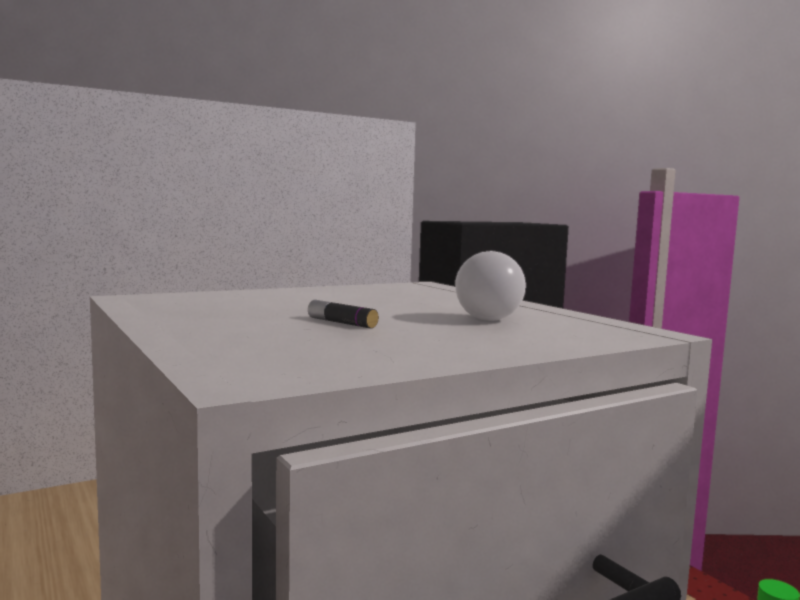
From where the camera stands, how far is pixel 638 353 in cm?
31.2

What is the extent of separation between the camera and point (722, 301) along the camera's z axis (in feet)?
7.037

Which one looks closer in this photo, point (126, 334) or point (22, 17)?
point (126, 334)

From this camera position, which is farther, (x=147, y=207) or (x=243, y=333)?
(x=147, y=207)

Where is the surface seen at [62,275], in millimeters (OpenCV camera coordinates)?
(-476, -35, 929)

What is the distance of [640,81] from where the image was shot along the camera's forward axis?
2.340m

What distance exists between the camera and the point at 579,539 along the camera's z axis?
290 mm

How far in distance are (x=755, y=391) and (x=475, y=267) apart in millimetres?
2549

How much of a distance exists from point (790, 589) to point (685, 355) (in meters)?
0.371

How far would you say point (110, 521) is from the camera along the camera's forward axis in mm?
391

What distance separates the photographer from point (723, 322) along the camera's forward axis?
2.164 metres

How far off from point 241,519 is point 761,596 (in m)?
0.532

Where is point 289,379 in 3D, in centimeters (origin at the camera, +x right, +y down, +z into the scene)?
(-4.1, 2.9, 24.2)

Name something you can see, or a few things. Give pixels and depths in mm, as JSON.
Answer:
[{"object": "battery", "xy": [343, 313], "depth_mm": 350}]

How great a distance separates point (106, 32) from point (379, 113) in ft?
3.216

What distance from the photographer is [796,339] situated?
98.00 inches

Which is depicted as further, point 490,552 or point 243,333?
point 243,333

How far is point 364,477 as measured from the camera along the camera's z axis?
0.741 ft
